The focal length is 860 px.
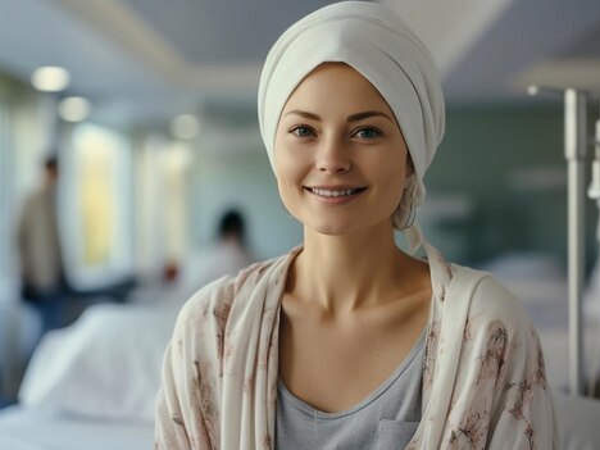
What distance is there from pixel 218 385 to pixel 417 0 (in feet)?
10.3

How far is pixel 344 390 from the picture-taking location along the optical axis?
46.7 inches

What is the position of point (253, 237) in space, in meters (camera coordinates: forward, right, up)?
(5.36, -0.29, -0.08)

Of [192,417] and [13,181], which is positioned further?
[13,181]

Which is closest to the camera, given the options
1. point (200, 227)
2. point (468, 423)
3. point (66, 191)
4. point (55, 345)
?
point (468, 423)

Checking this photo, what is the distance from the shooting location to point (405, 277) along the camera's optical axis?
4.17 feet

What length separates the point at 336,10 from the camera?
114 cm

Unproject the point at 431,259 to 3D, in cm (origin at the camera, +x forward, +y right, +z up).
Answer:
(124, 19, -5)

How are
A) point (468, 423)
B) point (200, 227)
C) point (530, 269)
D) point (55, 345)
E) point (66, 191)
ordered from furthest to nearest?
point (66, 191)
point (200, 227)
point (530, 269)
point (55, 345)
point (468, 423)

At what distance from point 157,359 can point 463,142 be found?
2635mm

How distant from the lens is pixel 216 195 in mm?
5515

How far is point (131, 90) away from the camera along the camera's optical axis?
605 cm

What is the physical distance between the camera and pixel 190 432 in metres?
1.21

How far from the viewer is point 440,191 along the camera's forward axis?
16.4 ft

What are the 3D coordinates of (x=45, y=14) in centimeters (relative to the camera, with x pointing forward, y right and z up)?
(376, -111, 92)

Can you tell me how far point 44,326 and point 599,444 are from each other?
13.1ft

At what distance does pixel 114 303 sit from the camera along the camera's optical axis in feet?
20.5

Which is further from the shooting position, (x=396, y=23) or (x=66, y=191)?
(x=66, y=191)

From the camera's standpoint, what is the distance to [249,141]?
5.43 metres

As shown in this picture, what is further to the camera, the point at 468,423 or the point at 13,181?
the point at 13,181

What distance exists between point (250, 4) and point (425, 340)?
3.12 m

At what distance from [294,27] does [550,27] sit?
8.23 ft

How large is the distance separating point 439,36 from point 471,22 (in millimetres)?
482
